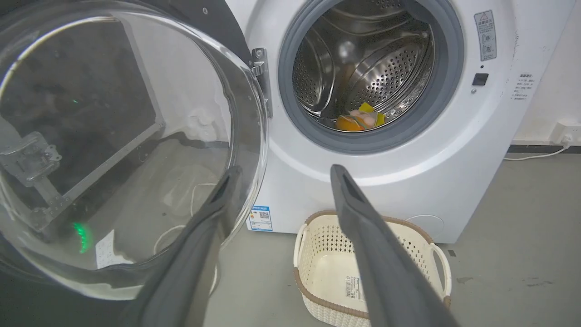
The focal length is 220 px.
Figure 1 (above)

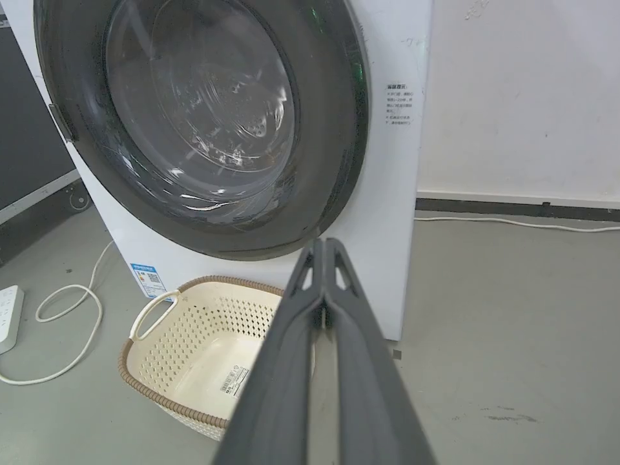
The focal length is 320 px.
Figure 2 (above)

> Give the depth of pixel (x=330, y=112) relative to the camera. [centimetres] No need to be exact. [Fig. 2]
About 36 centimeters.
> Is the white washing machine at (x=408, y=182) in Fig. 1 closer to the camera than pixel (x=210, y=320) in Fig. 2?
Yes.
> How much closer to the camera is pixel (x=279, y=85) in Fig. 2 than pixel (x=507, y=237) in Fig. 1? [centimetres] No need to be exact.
22 centimeters.
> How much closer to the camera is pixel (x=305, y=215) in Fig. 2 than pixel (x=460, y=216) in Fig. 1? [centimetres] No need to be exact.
10 centimeters.
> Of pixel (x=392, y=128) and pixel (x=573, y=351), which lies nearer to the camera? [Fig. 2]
Pixel (x=392, y=128).
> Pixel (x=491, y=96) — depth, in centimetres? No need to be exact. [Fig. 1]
About 40 centimeters.
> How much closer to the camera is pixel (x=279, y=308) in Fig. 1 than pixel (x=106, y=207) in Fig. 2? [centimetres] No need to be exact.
9 centimeters.
